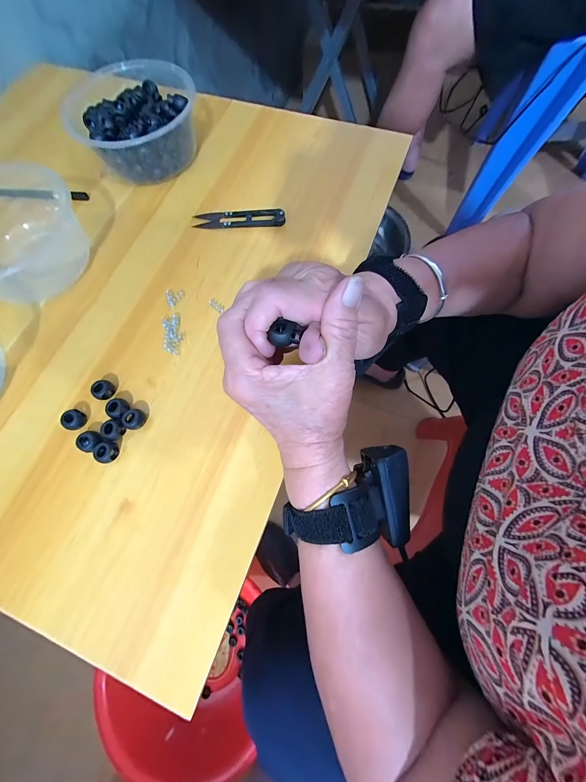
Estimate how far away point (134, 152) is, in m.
0.28
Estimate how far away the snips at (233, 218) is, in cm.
30.1
